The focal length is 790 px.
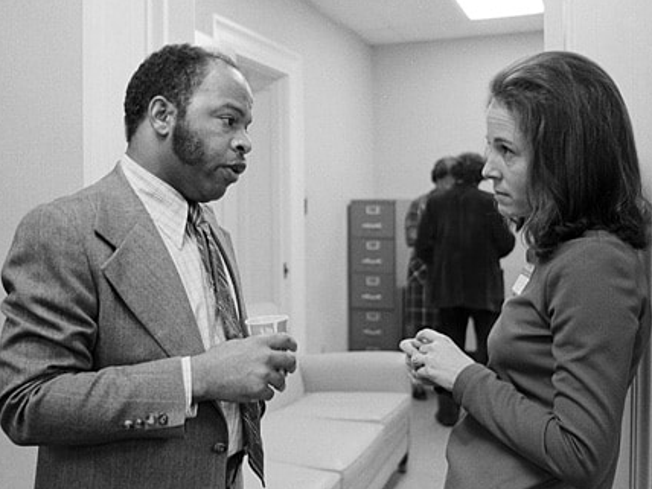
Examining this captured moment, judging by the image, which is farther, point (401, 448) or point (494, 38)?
point (494, 38)

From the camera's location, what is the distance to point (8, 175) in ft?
6.16

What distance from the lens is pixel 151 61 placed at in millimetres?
1403

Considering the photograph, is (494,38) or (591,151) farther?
(494,38)

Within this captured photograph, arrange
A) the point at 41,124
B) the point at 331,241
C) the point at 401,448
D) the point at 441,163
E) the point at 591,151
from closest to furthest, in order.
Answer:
the point at 591,151, the point at 41,124, the point at 401,448, the point at 441,163, the point at 331,241

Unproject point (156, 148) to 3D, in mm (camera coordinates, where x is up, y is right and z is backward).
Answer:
(170, -300, -1371)

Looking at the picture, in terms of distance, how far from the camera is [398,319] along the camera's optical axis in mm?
6158

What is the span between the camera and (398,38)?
6.63 metres

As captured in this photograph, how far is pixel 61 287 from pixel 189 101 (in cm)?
39

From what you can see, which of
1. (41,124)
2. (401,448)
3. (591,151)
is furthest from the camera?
(401,448)

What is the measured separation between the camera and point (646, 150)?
142cm

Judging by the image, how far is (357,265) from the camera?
20.3ft

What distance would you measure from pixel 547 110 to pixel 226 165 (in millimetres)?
545

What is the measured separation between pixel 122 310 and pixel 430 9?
4.84 metres

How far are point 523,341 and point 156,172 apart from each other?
679 millimetres

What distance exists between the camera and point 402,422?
4.10 m

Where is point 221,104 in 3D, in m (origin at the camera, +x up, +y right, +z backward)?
(0.25, -0.18, -1.36)

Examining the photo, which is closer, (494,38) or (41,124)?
(41,124)

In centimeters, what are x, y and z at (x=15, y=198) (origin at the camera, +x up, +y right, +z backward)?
(11, -75, -187)

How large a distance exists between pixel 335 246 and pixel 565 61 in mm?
4830

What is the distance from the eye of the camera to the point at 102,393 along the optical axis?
3.82 feet

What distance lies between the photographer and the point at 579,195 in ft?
3.80

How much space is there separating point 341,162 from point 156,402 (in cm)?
504
